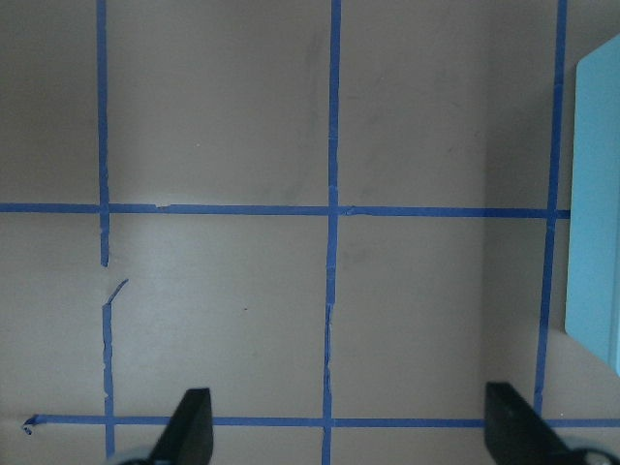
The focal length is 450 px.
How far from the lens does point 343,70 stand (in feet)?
1.54

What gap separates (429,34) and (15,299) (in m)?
0.53

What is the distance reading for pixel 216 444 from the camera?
511 millimetres

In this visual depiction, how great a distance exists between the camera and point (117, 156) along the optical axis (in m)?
0.48

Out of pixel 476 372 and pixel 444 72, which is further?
pixel 476 372

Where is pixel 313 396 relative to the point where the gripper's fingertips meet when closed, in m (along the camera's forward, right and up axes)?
(0.346, -0.014, -0.129)

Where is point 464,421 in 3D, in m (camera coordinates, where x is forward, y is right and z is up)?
(0.511, 0.170, -0.220)

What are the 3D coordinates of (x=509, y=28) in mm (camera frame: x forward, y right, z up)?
(466, 202, 210)

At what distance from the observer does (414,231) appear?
0.49 metres

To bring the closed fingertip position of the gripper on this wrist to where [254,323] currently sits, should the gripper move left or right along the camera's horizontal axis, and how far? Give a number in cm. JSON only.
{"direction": "left", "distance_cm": 7.9}

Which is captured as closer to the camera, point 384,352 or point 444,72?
point 444,72

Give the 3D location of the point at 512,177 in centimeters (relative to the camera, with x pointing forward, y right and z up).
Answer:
(48.3, 21.2, 5.6)

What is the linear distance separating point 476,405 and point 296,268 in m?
0.26

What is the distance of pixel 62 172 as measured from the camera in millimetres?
478

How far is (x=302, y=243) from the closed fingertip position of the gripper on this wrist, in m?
0.33

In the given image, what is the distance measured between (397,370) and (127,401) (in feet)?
1.01

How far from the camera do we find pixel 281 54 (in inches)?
18.39

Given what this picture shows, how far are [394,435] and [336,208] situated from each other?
0.27m

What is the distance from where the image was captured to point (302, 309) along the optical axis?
0.50 metres

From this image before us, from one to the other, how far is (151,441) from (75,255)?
228mm

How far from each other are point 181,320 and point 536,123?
1.441 ft

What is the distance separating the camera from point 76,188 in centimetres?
48.0

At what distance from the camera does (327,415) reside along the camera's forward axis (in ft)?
1.67

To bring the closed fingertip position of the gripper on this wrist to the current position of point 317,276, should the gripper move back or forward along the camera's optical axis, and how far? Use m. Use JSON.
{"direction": "forward", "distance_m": 0.332}
